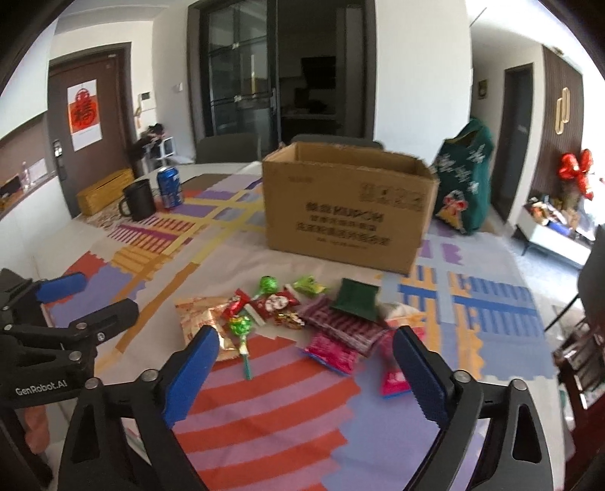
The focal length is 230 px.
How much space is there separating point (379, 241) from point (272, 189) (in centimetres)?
16.3

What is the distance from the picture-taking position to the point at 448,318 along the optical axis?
0.853 feet

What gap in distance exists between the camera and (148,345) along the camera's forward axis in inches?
8.98

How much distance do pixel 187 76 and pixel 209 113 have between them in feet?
1.50

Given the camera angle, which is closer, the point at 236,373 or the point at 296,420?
the point at 296,420

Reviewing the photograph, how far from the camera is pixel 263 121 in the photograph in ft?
5.18

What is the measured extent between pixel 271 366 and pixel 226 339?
0.06 meters

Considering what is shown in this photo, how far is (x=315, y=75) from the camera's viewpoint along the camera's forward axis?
225.5 centimetres

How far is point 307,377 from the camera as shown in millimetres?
212

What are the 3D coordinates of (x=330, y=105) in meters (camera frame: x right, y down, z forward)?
(0.306, -1.951, 2.468)

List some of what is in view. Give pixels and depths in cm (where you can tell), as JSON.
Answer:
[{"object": "yellow box", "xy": [104, 191]}, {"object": "green bag", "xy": [465, 185], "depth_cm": 37.1}, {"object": "purple striped packet", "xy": [340, 325], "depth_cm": 23.4}, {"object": "open cardboard box", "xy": [344, 212], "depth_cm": 29.6}, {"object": "dark green packet", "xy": [356, 298], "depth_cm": 26.1}, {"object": "black mug", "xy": [138, 200], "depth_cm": 47.8}]

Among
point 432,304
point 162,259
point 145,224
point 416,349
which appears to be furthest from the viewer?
point 145,224

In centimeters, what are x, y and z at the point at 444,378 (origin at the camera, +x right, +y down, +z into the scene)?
(5.0, 4.3, 6.6)

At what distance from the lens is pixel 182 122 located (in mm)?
1644

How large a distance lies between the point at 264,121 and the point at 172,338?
70.67 inches

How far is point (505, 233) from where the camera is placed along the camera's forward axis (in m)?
0.43

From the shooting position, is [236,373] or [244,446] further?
[236,373]

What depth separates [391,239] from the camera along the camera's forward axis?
0.30m
